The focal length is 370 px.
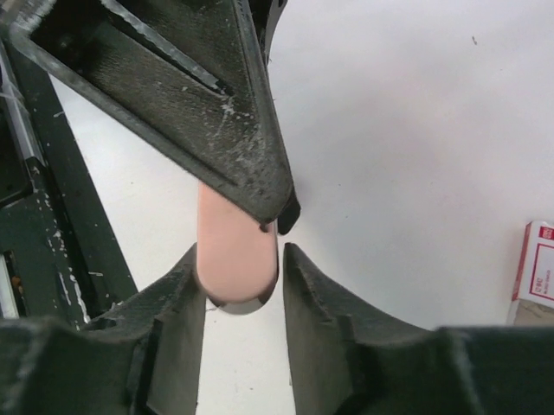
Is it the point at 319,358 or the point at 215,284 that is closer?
the point at 319,358

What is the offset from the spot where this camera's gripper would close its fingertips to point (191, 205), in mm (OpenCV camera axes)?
(-61, -19, 168)

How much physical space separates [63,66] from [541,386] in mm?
114

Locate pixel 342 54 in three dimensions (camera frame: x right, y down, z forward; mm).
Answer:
(69, -163, 401)

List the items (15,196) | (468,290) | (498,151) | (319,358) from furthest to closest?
(498,151), (15,196), (468,290), (319,358)

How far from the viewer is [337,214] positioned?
0.313m

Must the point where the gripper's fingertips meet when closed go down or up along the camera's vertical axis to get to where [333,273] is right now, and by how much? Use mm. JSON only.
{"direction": "down", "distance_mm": 34}

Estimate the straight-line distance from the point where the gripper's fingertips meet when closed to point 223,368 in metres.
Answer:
0.147

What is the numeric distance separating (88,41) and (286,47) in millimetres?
339

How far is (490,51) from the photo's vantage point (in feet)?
1.312

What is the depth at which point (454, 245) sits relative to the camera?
0.987ft

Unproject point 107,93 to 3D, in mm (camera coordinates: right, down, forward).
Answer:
(-46, -31, 98)

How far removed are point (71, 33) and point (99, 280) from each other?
23.7cm

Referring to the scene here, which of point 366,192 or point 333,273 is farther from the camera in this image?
point 366,192

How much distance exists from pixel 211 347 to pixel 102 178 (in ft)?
0.596

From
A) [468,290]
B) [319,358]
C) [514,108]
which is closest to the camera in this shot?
[319,358]

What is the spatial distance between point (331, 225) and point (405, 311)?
8.5cm

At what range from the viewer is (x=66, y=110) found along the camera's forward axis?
0.367m

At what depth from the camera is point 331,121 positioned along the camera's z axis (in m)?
0.358

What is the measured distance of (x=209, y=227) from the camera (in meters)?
0.109

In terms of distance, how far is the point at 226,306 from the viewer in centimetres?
10.5

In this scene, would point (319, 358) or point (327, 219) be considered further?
point (327, 219)

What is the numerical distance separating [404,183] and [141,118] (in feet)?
0.889

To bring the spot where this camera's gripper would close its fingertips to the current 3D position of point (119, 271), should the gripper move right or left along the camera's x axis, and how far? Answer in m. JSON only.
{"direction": "left", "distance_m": 0.116}

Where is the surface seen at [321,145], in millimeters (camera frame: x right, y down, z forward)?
(40, -57, 345)

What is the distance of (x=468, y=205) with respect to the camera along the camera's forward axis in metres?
0.317

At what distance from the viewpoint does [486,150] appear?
0.342 metres
